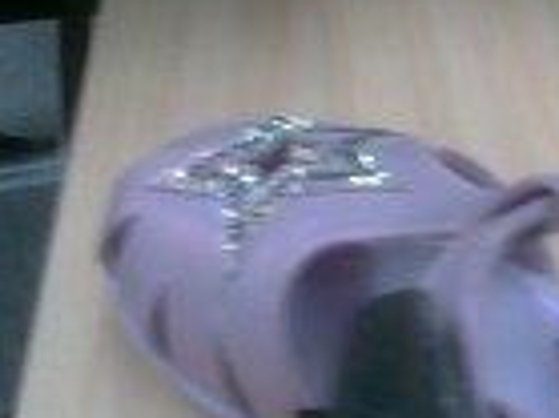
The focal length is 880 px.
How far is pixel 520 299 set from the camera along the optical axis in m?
0.12

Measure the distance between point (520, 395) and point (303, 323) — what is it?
0.164 feet

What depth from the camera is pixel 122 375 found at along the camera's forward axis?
0.20 metres

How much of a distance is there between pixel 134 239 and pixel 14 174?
1196 mm

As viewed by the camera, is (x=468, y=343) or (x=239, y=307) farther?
(x=239, y=307)

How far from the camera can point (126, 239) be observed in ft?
0.61

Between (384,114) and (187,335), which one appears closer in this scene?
(187,335)

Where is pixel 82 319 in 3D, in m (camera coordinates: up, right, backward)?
(-0.026, -0.045, -0.213)

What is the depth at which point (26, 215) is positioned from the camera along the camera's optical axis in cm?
126.2

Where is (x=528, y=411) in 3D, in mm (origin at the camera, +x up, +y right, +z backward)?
(-26, 31, -106)

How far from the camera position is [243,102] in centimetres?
26.4

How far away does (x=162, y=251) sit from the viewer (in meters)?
0.18

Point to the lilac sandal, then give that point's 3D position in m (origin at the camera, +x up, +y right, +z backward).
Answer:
(544,343), at (-0.018, 0.036, -0.115)

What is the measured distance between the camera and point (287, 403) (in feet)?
0.51

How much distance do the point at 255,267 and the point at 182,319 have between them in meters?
0.03

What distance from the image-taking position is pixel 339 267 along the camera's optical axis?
0.15 meters

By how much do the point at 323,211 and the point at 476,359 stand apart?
0.06 m

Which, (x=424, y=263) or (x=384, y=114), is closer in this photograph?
(x=424, y=263)
